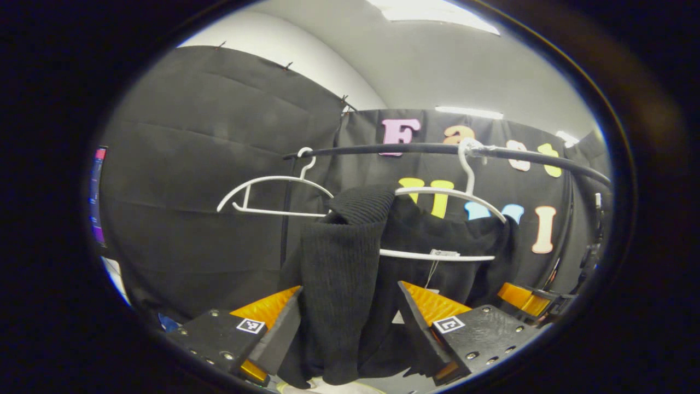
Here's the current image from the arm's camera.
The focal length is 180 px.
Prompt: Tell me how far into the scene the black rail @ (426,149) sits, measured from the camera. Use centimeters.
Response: 26.7 cm

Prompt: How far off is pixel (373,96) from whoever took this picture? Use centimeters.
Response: 262.2 cm

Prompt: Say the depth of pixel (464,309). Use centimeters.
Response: 7.5 cm

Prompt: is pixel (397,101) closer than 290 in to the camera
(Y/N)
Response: Y

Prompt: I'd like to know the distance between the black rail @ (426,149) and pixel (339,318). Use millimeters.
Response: 296 mm

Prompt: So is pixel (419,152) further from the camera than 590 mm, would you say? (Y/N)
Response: N

